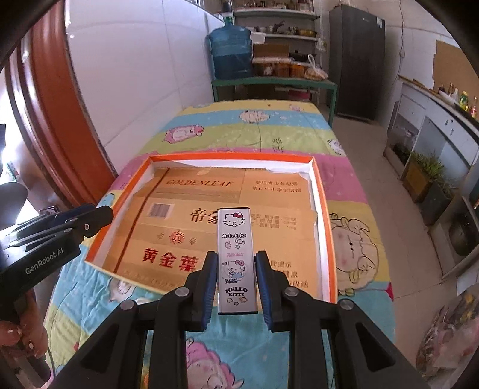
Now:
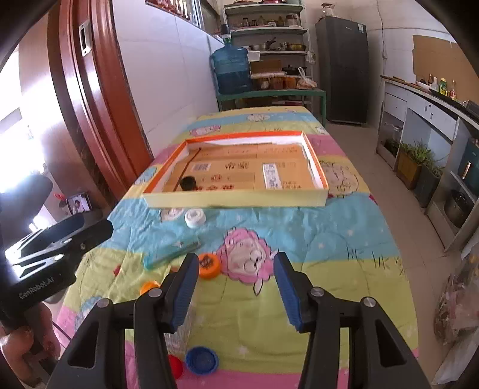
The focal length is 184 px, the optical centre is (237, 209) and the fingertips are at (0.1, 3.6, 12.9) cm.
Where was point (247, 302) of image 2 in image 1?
out of view
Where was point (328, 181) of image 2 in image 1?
[338, 261]
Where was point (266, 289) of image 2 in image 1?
out of view
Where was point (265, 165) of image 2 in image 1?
[250, 218]
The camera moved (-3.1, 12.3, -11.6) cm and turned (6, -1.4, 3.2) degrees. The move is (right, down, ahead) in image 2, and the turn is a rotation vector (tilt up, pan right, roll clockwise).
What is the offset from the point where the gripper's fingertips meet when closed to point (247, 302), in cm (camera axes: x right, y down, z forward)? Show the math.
Same point in image 1: out of view, so can't triangulate
Estimated depth ≈ 17.2 cm
Right of the camera ≈ 1.0 cm
Down from the camera ≈ 9.7 cm
Offset = (right, down, depth) − fingertips = (1.0, 9.7, 17.2) − (0.1, 3.6, 12.9) = (0.9, 6.1, 4.3) cm
Between the fingers? no
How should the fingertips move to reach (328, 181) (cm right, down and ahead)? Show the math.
Same point in image 1: (338, 261)
Lens distortion: too large to triangulate
Estimated depth ≈ 29.6 cm
Right of the camera ≈ 16.1 cm
Down from the camera ≈ -4.9 cm
Offset = (right, down, depth) − fingertips = (16.1, -4.9, 29.6) − (0.1, 3.6, 12.9) = (16.0, -8.5, 16.7) cm
Between the fingers? no
